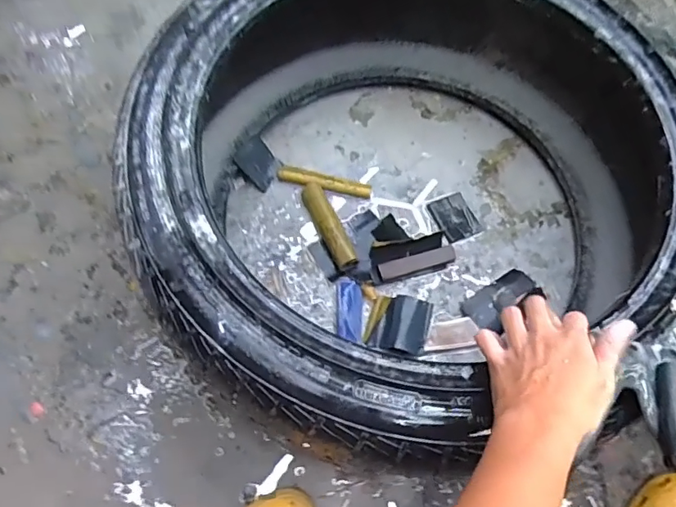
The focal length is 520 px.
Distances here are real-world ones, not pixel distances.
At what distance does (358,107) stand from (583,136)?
36.1 cm

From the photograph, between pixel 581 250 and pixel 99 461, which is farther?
pixel 581 250

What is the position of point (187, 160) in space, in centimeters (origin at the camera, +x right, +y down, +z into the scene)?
(-15.3, -9.5, 53.3)

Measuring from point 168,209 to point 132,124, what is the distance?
4.42 inches

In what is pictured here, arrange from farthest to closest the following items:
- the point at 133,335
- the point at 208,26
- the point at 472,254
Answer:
the point at 472,254
the point at 133,335
the point at 208,26

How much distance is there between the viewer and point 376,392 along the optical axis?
1.421 ft

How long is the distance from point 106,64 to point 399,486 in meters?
0.80

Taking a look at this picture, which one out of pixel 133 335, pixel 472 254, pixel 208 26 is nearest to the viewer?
pixel 208 26

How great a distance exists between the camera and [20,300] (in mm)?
714

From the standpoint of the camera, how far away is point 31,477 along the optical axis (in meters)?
0.62

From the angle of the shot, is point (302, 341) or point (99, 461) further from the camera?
point (99, 461)

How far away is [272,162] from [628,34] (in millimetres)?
498

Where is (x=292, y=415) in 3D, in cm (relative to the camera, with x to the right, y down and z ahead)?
(-3.8, 13.4, 43.5)

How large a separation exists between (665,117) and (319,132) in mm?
478

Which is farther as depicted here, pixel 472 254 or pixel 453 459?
pixel 472 254

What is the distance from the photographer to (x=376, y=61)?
88.4 cm

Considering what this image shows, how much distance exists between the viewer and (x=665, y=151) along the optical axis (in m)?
0.58

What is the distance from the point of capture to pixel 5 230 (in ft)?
2.45

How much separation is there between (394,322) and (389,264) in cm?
9.0

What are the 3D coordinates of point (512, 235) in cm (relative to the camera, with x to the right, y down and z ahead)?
(26.0, -2.7, 77.8)

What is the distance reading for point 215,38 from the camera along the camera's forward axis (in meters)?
0.60

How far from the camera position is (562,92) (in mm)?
838

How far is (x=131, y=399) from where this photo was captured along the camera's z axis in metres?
0.66
